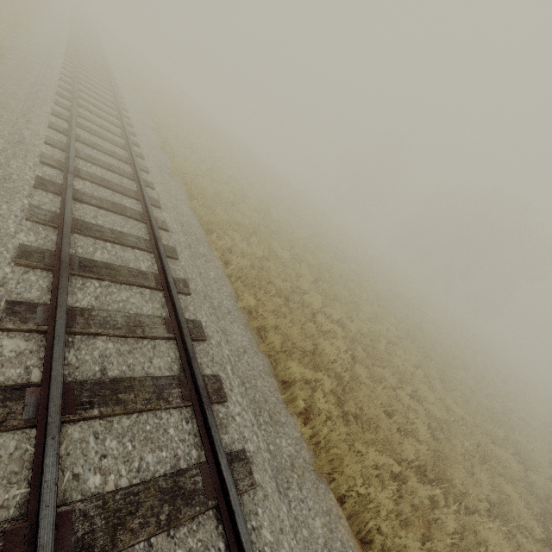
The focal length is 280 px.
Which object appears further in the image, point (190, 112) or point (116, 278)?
point (190, 112)

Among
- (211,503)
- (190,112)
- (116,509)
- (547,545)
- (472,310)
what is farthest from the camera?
(472,310)

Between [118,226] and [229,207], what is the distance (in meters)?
7.70

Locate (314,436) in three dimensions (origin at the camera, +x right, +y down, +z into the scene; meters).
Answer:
(0.71, 2.97, 5.10)

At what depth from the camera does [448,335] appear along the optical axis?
22766mm

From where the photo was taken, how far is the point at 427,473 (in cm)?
622

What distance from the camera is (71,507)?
2.20 m

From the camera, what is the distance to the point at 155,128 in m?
14.2

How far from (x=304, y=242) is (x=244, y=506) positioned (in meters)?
13.5

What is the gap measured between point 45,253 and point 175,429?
304 centimetres

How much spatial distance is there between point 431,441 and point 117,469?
297 inches

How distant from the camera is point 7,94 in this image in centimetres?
721

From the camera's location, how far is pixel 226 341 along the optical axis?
517cm

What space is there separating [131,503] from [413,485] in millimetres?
5557

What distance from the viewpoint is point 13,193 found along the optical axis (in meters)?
4.49

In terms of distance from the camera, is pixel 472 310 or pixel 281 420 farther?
pixel 472 310

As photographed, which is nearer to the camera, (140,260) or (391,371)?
(140,260)

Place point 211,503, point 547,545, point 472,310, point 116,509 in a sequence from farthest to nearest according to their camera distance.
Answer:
1. point 472,310
2. point 547,545
3. point 211,503
4. point 116,509
